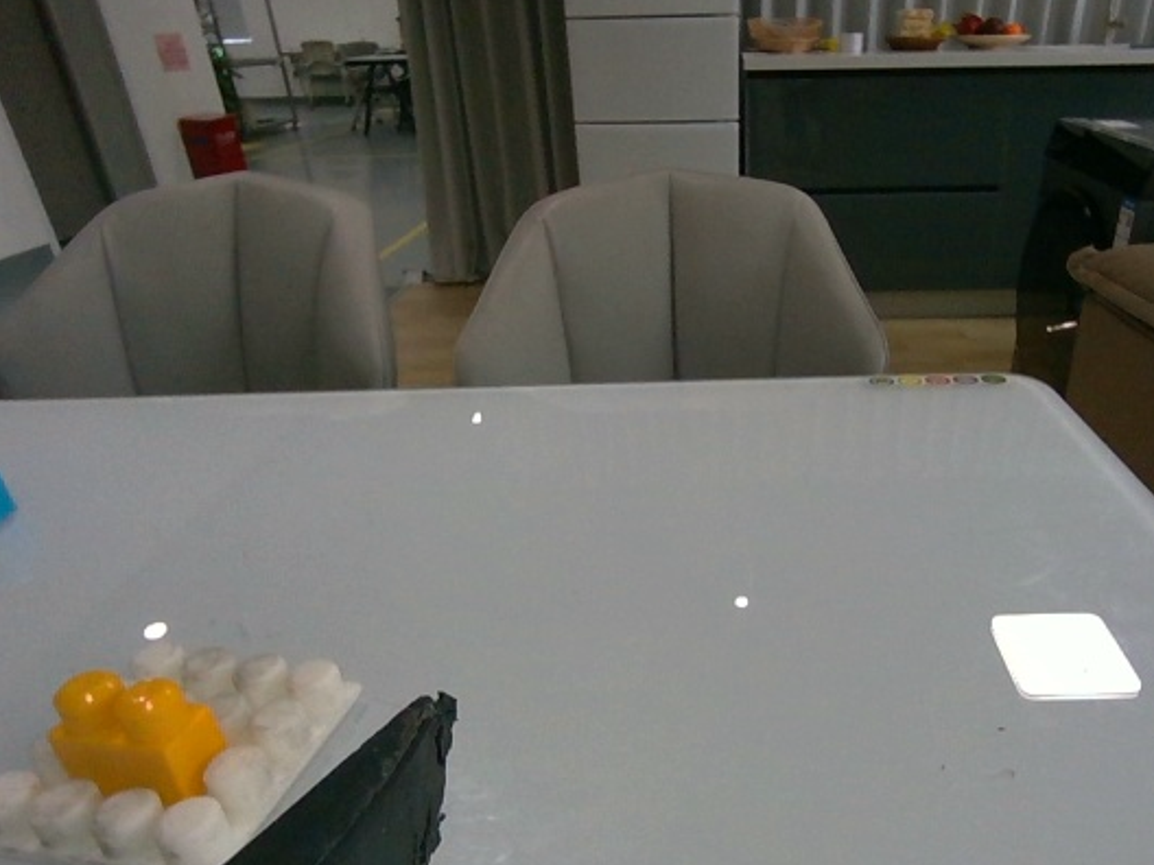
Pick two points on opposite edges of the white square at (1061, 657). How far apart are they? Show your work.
True span ≈ 7.1 cm
Endpoints: (1004, 657), (1124, 657)
Span in the image = 1124 - 1004 = 120 px
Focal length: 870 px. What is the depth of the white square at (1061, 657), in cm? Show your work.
Depth = focal length · true span / span in the image = 870 · 7.1 / 120 = 51.5 cm
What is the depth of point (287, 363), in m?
1.009
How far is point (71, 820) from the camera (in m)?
0.391
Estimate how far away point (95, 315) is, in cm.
100.4
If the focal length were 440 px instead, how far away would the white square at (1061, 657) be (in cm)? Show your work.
Depth = focal length · true span / span in the image = 440 · 7.1 / 120 = 26.0 cm
